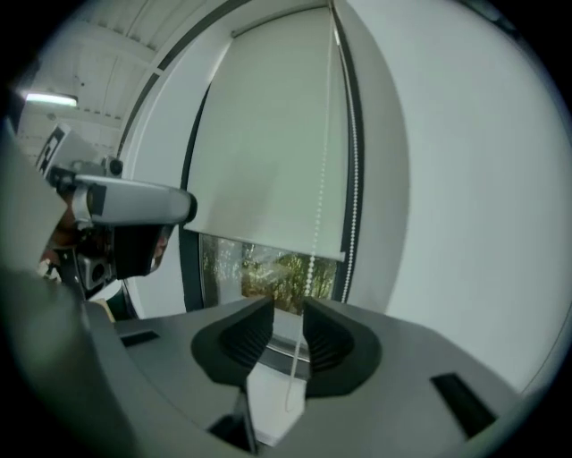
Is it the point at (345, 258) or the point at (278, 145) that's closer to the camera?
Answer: the point at (345, 258)
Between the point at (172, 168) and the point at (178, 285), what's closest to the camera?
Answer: the point at (172, 168)
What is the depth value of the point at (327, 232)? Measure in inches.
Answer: 12.4 in
